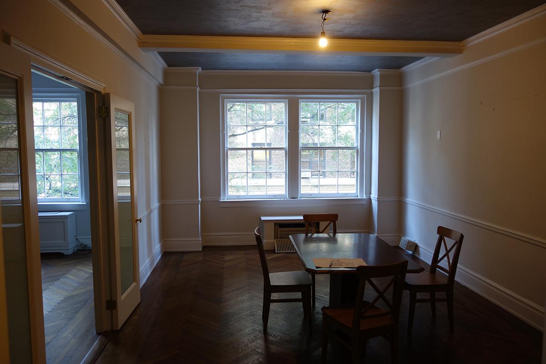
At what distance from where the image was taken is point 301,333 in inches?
126

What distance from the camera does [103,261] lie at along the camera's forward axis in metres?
3.18

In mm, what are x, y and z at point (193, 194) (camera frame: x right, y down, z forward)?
(-1276, 208, 5762)

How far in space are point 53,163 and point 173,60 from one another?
2.73 m

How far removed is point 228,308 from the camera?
146 inches

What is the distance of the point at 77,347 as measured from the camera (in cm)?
300

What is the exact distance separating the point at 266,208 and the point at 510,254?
3563 millimetres

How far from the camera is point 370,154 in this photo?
6277mm

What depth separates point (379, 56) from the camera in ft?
16.3

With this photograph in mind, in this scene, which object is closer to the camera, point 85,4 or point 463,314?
point 85,4

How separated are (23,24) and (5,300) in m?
1.47

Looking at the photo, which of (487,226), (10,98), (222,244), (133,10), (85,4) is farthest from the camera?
(222,244)

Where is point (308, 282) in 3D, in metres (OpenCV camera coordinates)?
(0.31, 0.89, 3.20)

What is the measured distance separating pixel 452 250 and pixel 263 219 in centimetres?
278

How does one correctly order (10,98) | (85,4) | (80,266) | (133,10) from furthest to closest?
(80,266)
(133,10)
(85,4)
(10,98)

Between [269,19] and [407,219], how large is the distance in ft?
12.8

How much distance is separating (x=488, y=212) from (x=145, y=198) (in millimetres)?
4090

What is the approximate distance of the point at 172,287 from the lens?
4297 mm

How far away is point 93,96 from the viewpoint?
3027 mm

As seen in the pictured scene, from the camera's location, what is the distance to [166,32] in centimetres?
398

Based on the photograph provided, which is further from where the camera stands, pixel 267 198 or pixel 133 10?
pixel 267 198

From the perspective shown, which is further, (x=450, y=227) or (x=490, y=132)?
(x=450, y=227)

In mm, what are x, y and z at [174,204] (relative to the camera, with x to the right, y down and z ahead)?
(-1578, 353, 5742)
